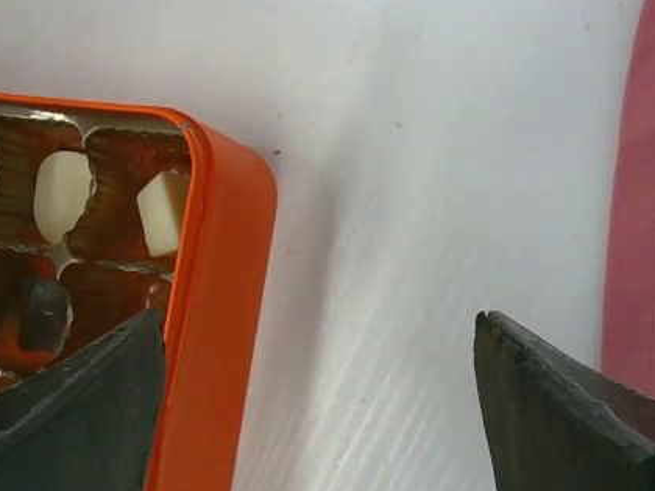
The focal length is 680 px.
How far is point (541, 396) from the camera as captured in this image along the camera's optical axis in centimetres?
10.2

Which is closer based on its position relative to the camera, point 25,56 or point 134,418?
point 134,418

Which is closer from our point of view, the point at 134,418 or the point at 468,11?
the point at 134,418

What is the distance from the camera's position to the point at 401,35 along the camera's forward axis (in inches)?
9.35

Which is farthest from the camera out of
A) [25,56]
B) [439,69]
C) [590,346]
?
[25,56]

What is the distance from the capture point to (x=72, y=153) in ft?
0.756

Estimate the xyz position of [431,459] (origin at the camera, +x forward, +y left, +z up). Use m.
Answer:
(0.223, -0.034, -0.071)

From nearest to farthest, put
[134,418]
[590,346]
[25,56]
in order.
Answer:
[134,418] < [590,346] < [25,56]

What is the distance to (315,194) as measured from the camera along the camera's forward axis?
0.242 m

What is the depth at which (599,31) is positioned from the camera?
219 millimetres

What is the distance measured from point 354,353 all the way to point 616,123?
11.4 cm

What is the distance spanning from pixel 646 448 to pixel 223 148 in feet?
0.514

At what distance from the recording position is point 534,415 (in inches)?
4.16

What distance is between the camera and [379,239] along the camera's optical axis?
23.4 centimetres

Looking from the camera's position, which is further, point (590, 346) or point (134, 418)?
point (590, 346)

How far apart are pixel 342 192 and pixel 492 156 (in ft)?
0.173

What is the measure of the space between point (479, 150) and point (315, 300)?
0.250ft

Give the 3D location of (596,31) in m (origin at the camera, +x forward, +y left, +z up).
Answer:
(0.219, -0.088, 0.070)

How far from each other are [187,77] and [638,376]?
19.0 centimetres

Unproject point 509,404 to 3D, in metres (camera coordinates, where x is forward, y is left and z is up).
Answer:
(0.120, -0.032, -0.028)

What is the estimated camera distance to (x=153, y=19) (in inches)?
10.49

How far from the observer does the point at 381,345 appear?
231 mm

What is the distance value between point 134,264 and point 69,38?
0.113m
